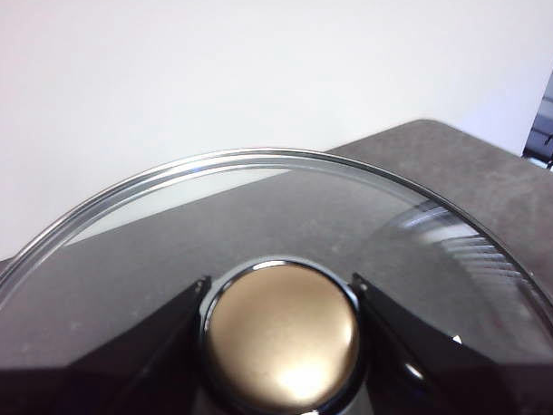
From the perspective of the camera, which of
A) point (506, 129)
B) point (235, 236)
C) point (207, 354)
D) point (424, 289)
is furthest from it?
point (506, 129)

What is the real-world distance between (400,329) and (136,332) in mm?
60

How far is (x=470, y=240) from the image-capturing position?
0.175m

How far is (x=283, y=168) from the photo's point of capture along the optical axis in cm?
20.4

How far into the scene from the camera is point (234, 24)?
2.325ft

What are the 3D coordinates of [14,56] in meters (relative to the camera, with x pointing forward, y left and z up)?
(0.572, 0.363, 0.209)

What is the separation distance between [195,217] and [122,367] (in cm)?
64.1

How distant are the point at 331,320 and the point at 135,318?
0.502 meters

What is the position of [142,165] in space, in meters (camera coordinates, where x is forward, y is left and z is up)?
(0.765, 0.247, 0.078)

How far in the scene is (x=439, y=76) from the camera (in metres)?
1.086

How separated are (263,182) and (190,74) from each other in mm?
229

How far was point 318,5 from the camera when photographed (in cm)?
77.5

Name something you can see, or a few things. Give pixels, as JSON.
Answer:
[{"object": "glass lid", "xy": [283, 206]}]

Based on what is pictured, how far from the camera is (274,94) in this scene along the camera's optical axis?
0.835 meters

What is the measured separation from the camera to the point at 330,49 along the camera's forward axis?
846 millimetres

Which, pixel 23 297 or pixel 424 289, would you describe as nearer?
pixel 23 297

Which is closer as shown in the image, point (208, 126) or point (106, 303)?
point (106, 303)

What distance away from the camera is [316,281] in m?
0.106
